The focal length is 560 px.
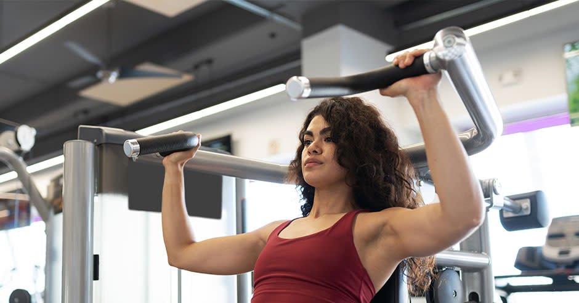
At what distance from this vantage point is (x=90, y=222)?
1354mm

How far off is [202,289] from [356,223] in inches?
26.2

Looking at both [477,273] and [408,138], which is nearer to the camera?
[477,273]

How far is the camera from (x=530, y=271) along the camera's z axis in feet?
12.7

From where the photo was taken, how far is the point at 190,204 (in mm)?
1703

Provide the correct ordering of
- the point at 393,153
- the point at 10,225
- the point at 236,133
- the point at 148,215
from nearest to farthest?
the point at 393,153 → the point at 148,215 → the point at 10,225 → the point at 236,133

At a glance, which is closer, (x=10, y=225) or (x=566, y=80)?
(x=10, y=225)

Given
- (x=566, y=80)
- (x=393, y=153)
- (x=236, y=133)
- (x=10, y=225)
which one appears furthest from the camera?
(x=236, y=133)

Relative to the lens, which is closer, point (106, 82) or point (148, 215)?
point (148, 215)

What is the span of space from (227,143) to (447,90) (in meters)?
2.97

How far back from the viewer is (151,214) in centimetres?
159

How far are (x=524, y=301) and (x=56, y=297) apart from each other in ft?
13.5

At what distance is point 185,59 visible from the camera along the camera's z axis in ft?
19.4

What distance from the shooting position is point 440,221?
0.96 m

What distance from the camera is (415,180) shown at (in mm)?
1453

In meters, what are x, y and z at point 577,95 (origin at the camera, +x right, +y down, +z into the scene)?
(2.27, -0.44, 4.41)

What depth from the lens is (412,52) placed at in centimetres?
86

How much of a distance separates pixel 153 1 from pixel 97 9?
1204 mm

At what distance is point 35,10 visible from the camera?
199 inches

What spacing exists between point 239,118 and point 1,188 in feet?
14.3

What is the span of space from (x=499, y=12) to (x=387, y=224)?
151 inches

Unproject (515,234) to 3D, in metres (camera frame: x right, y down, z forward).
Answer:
(1.99, 0.73, 4.91)

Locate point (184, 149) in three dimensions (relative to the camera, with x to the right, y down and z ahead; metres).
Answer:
(-0.25, 0.00, 1.35)
